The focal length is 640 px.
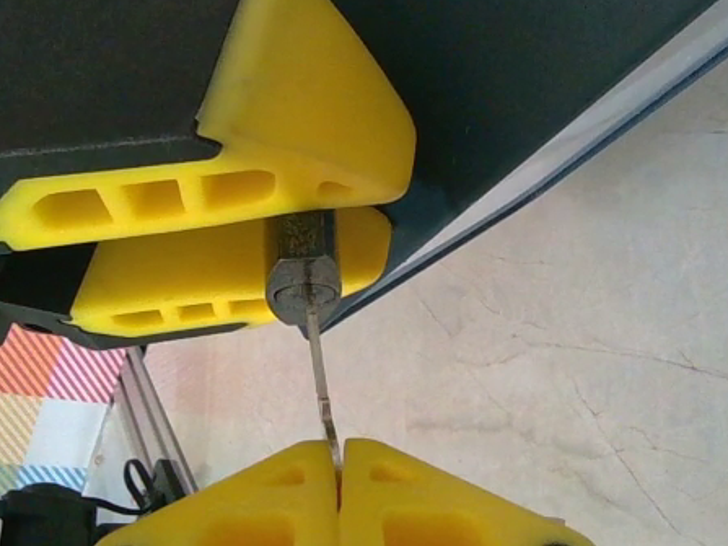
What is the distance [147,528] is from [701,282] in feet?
0.66

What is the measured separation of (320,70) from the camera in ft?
0.30

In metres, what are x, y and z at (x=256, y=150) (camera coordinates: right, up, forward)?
(-0.014, 0.016, 0.084)

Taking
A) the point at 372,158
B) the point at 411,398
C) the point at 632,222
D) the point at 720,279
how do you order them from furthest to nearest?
the point at 411,398 → the point at 632,222 → the point at 720,279 → the point at 372,158

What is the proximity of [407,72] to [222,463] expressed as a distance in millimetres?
423

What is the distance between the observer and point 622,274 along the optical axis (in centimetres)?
24.1

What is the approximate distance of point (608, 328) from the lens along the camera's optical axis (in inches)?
9.51

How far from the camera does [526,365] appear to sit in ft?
0.88

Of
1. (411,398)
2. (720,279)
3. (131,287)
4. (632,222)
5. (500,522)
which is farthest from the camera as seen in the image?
(411,398)

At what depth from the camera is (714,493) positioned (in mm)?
202

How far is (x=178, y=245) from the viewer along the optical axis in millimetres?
121

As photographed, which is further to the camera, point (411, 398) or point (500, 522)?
point (411, 398)

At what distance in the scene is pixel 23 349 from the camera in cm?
68.6

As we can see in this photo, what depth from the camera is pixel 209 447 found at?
502mm

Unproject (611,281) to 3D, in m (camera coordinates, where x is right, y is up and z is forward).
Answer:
(0.092, -0.003, 0.244)

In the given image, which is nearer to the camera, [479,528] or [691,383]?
[479,528]

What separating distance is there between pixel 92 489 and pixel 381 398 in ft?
1.76

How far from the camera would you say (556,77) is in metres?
0.09

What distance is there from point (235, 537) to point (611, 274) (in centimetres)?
20.4

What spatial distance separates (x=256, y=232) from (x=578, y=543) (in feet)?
0.25

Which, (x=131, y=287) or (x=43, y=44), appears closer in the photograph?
(x=43, y=44)

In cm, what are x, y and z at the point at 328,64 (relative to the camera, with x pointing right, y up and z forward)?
(-0.5, 3.0, 9.2)
